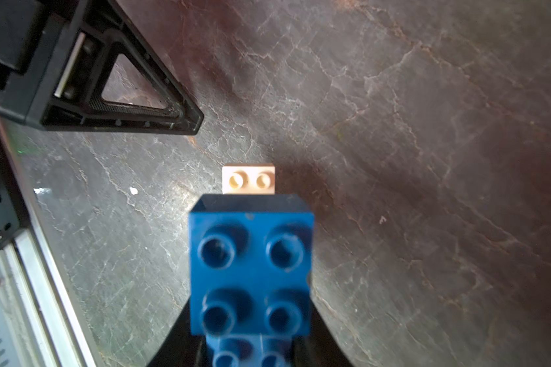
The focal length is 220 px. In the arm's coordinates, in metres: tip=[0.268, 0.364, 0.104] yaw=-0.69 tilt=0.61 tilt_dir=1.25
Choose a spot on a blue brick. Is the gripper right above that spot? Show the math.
Blue brick: at (261, 272)
Spot straight below the gripper: (245, 292)
Offset right in the image ≈ 0.013 m
Offset up in the image ≈ 0.021 m
Image right, in the arm's axes = (cos(yaw), sin(yaw)) = (cos(-0.69), sin(-0.69)) = (0.771, -0.637)
Image up, in the arm's axes = (-sin(yaw), cos(yaw)) = (0.637, 0.771)
Move = offset right · image right + offset up · image up = 0.013 · (0.771, -0.637) + 0.021 · (0.637, 0.771) = (0.023, 0.008) m
New position = tip + move = (0.268, 0.364) + (0.023, 0.008) = (0.291, 0.372) m
Distance to move = √(0.023² + 0.008²) = 0.024 m
Lined up (within 0.02 m)? 0.024 ≥ 0.02, so no
